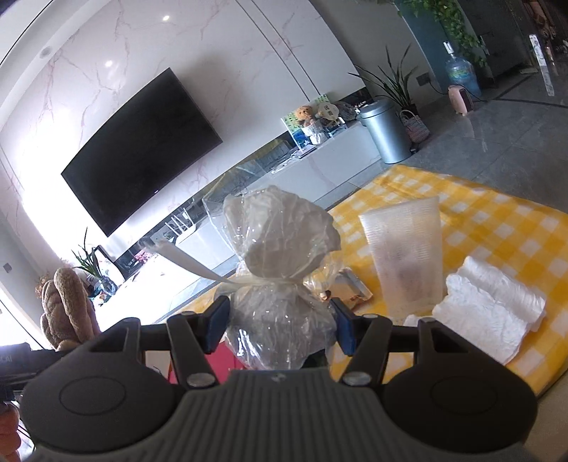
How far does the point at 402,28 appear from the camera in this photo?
151.4 cm

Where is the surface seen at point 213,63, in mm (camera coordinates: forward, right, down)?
(1495, -451, -1205)

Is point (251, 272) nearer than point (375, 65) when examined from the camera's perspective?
Yes

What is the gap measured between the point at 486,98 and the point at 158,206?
277.1 centimetres

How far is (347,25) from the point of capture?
1.494 meters

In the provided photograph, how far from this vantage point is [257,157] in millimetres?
1844

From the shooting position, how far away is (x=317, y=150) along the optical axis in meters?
1.629

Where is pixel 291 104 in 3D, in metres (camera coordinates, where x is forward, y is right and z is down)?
(1.694, 0.082, -0.945)

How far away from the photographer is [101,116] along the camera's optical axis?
1482 mm

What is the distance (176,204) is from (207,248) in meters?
0.422

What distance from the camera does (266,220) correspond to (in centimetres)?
12.7

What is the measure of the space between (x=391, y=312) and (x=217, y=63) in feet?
6.091

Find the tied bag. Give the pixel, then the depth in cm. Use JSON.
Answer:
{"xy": [280, 248], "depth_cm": 12.4}

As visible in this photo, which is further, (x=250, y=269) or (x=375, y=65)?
(x=375, y=65)

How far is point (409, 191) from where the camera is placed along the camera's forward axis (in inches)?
19.94

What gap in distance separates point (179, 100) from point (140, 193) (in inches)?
27.48

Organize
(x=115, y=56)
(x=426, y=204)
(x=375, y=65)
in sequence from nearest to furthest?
(x=426, y=204), (x=115, y=56), (x=375, y=65)

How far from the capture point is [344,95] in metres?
1.715
